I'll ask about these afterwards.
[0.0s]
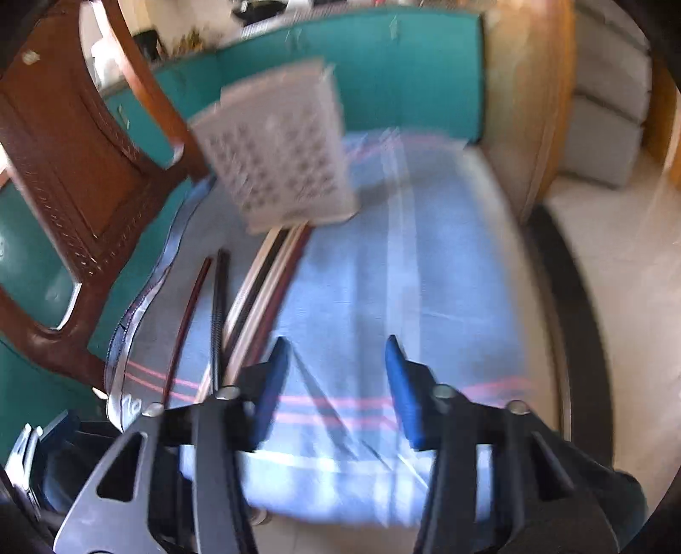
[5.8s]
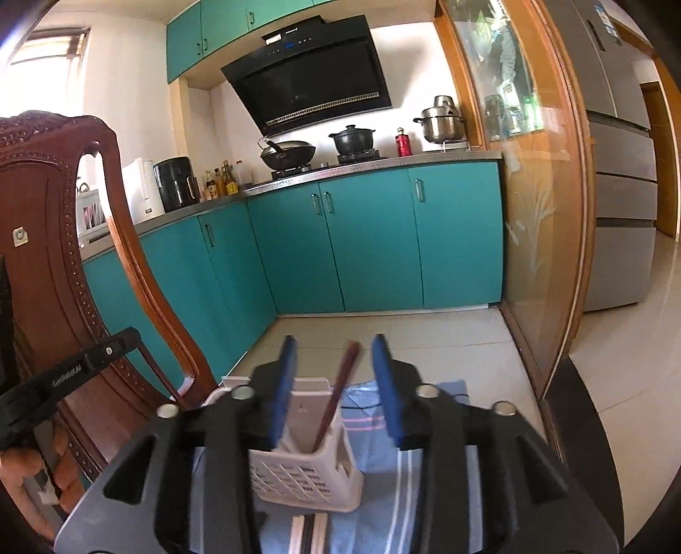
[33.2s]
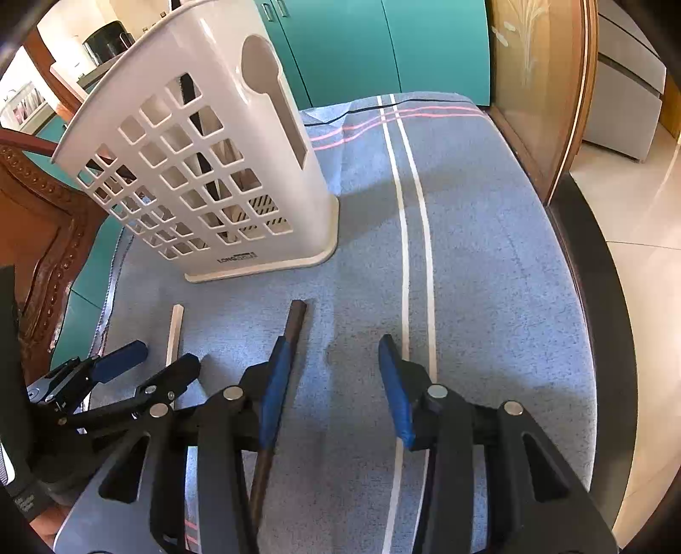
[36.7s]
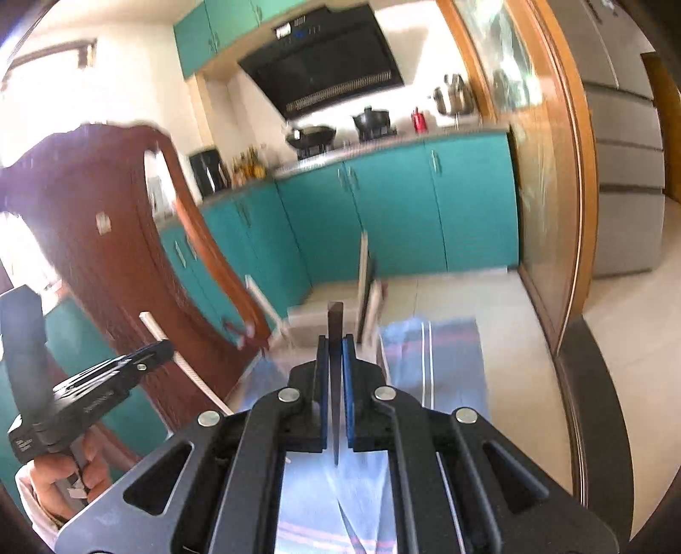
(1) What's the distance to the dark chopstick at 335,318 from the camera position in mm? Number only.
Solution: 127
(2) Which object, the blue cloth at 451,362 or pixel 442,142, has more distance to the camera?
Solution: pixel 442,142
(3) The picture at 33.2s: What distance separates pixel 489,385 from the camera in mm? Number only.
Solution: 97
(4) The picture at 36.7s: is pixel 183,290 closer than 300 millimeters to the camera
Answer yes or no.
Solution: no
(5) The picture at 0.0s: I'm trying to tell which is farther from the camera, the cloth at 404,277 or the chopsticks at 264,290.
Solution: chopsticks
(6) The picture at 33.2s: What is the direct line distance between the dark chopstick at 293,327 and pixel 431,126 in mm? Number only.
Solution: 194
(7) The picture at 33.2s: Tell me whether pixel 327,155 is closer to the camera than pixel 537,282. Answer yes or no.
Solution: no
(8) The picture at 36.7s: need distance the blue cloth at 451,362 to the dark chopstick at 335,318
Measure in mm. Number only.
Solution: 334
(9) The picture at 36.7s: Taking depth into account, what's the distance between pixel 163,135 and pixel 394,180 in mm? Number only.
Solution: 1064
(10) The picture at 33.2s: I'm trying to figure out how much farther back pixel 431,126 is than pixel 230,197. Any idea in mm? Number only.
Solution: 67
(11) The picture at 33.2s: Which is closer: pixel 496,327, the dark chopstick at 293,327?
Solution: pixel 496,327
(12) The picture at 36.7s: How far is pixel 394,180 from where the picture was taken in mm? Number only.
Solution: 1214
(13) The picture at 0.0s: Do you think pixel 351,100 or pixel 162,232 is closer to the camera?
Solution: pixel 162,232
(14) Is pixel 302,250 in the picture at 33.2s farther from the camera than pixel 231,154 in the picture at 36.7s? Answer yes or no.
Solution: no
